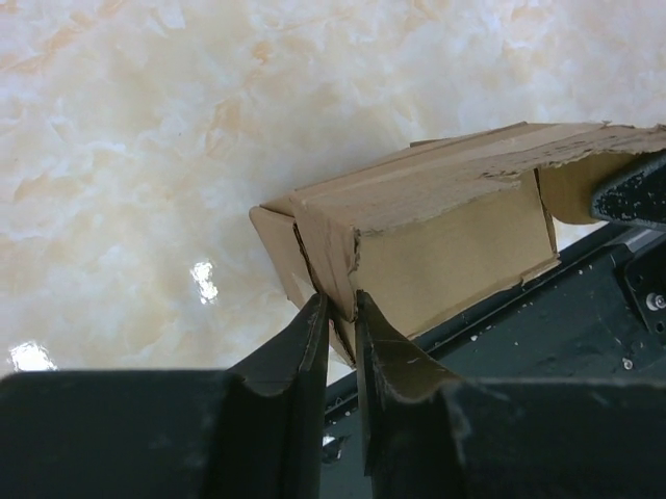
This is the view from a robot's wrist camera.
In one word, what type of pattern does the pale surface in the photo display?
Marbled

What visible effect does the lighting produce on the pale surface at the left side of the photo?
Small bright reflections

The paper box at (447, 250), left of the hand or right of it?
right

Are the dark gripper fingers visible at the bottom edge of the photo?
Yes, they are visible.

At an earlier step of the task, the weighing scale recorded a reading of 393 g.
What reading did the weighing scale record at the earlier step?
393 g

